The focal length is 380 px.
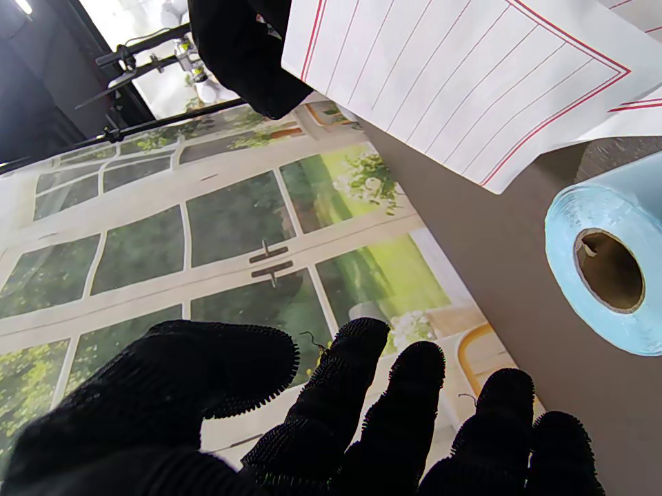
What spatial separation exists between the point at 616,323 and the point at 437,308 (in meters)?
0.37

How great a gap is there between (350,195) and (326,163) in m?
0.13

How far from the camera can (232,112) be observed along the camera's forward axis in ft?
3.57

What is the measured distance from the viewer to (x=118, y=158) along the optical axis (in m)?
1.02

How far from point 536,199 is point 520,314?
0.16 m

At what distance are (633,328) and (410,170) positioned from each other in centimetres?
50.7

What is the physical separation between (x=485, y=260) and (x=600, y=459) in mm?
237

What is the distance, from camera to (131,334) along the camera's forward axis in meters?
0.61

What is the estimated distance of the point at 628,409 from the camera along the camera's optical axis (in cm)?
28.1

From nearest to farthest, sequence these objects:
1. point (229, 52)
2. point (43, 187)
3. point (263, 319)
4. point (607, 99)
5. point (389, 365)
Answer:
point (607, 99) < point (229, 52) < point (389, 365) < point (263, 319) < point (43, 187)

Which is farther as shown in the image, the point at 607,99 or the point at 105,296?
the point at 105,296

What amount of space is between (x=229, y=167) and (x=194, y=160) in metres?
0.12

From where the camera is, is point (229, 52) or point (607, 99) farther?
point (229, 52)

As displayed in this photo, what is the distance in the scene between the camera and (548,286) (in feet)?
1.11

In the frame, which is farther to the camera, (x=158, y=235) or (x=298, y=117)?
(x=298, y=117)

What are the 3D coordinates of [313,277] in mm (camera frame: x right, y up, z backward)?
(-27, -48, -613)

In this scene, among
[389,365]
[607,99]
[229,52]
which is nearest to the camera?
[607,99]

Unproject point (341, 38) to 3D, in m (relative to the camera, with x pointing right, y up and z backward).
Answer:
(0.007, 0.120, -0.221)

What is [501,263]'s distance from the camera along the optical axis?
0.42 meters

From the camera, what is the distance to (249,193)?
806 millimetres

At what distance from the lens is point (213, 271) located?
666mm

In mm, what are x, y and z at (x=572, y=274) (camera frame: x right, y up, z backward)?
(129, -14, -194)

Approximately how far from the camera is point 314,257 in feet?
2.11
